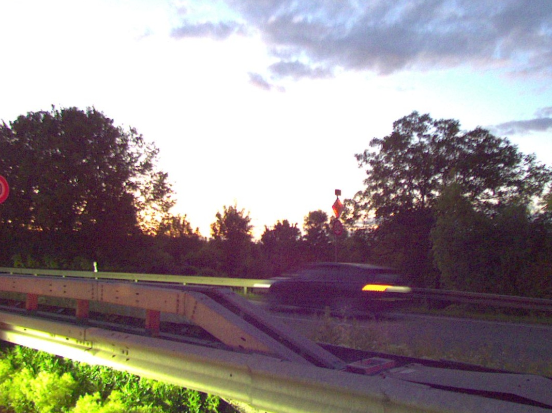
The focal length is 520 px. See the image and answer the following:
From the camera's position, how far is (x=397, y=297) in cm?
1233

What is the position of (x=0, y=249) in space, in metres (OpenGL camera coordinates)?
(-23.45, -3.61, -43.79)

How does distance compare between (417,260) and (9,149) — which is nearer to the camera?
(417,260)

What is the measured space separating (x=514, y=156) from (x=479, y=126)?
3073 millimetres

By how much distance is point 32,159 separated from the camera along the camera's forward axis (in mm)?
35972

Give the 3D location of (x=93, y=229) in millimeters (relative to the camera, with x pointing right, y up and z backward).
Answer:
(-11328, -1415, -31999)

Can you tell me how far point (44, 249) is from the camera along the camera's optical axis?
38.1 meters

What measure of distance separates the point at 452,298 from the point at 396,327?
397cm

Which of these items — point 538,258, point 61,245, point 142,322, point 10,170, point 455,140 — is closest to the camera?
point 142,322

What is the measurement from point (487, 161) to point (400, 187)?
579 centimetres

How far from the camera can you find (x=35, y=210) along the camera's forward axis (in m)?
35.2

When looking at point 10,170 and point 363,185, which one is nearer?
point 363,185

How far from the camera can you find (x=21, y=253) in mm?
40273

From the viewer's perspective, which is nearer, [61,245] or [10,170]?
[61,245]

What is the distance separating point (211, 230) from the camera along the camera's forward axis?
42798 millimetres

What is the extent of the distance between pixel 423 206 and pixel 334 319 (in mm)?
20502

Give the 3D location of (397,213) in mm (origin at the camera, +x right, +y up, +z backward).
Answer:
(7688, -496, -32847)

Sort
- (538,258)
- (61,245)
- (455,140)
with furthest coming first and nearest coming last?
(61,245) → (455,140) → (538,258)

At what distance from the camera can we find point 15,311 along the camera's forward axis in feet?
22.5

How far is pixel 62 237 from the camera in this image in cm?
3685

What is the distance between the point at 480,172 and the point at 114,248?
24.0 m

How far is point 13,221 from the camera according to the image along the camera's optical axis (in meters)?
38.4

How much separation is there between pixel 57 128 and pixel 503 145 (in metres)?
31.2
